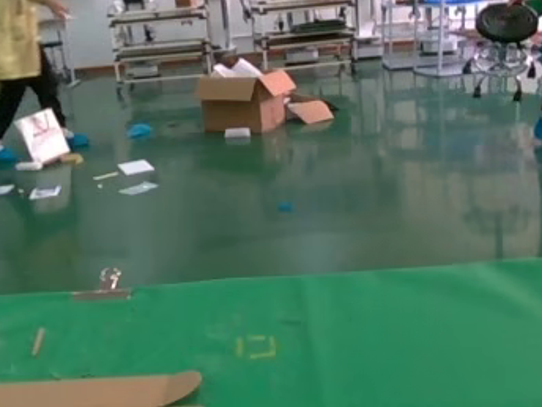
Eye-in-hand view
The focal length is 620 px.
From the camera's point of view, is the spot at 534,168 more than 200 cm away? Reply YES or NO.
Answer:
YES
From the camera's point of view, how much farther is the spot at 246,82 than the spot at 248,363?
Answer:
With the spot at 248,363 set to zero depth, the spot at 246,82 sits at 369 cm.
Estimate the camera's range to the spot at 95,380.
Answer:
The spot at 95,380 sits 59 cm from the camera.
Say how far the spot at 246,82 is from the spot at 534,168.
Answer:
The spot at 534,168 lies at a distance from the spot at 246,82 of about 194 cm.
What depth does the camera see the spot at 336,92 at?
Answer:
The depth at the spot at 336,92 is 590 cm.
In three-dimensional space, how far apart are the spot at 144,373 and the spot at 95,380?
Answer:
The 3D distance between the spot at 144,373 and the spot at 95,380 comes to 5 cm.
